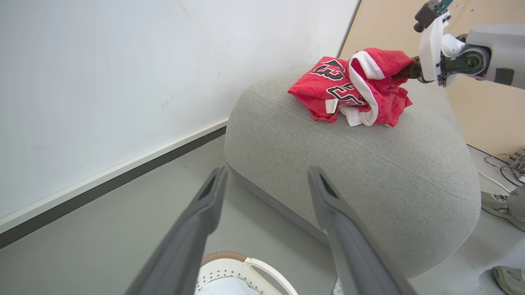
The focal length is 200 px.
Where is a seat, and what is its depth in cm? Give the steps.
Location: (369, 172)
Opposite edges: (235, 104), (479, 203)
Apparent size = sqrt((479 - 235)^2 + (203 - 104)^2) = 263 px
Actual size ≈ 51.6 cm
Depth = focal length * actual size / apparent size = 200 * 51.6 / 263 = 39.2 cm
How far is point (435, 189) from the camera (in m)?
0.329
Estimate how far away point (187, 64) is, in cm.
54.4
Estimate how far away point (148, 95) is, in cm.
49.9
